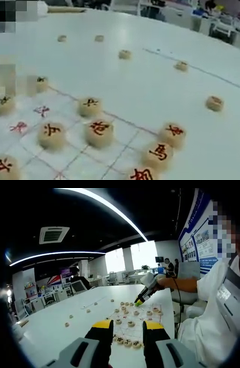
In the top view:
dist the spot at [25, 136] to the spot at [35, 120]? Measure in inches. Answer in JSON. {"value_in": 1.0}
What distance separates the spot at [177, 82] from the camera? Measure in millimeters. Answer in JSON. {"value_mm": 304}
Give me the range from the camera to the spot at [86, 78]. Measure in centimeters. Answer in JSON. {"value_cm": 28.0}
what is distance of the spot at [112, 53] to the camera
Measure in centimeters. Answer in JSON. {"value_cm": 39.3}
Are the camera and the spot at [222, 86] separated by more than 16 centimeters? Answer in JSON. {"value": true}
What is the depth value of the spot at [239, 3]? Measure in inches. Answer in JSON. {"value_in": 150.7}
